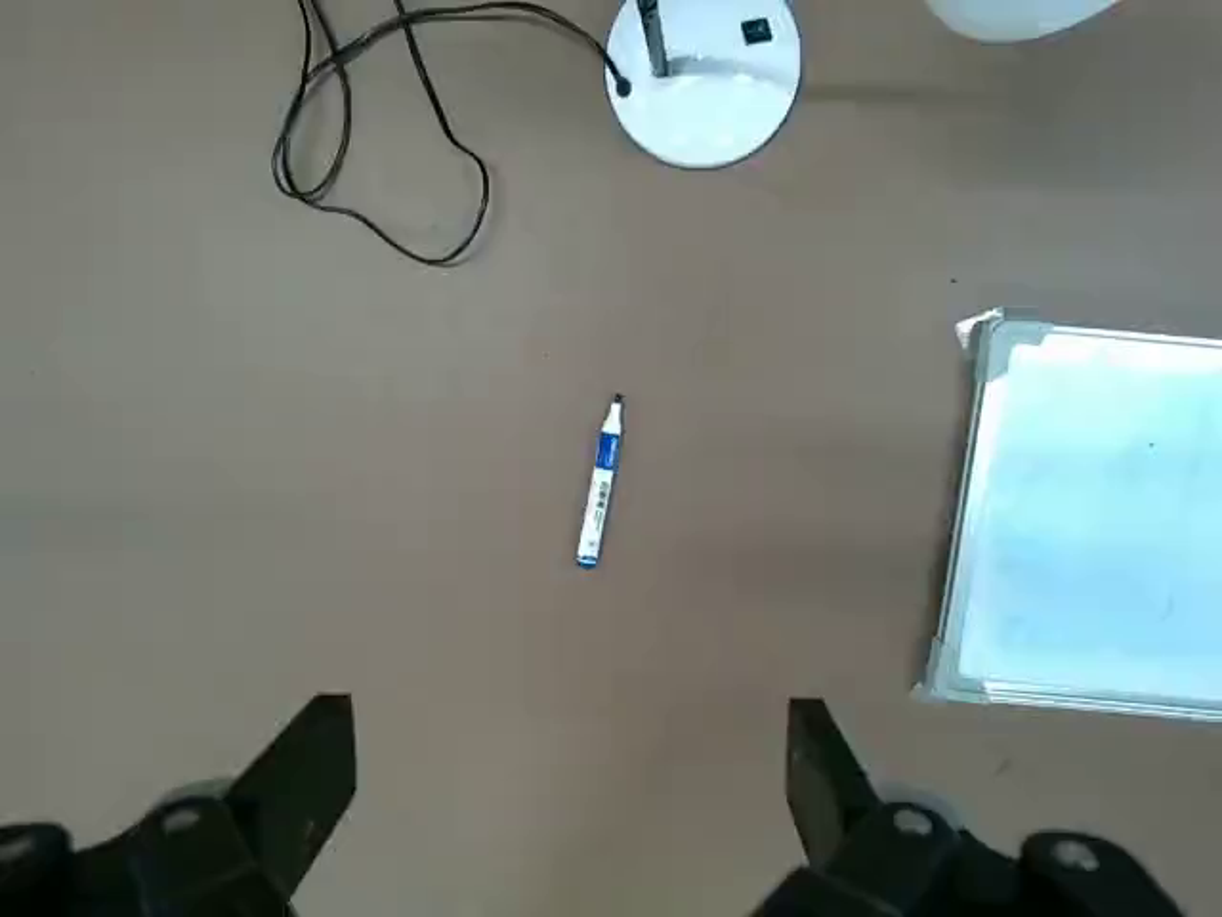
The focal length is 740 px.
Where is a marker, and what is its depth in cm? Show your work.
Location: (613, 428)
Endpoints: (585, 566), (619, 393)
Span in the image = √((619 - 585)² + (566 - 393)²) = 176 px
Physical span ≈ 13.6 cm
Distance = focal length × physical span / span in the image = 740 × 13.6 / 176 = 57.2 cm
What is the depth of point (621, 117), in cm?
53.6
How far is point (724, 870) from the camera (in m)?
0.618
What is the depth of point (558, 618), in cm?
59.6
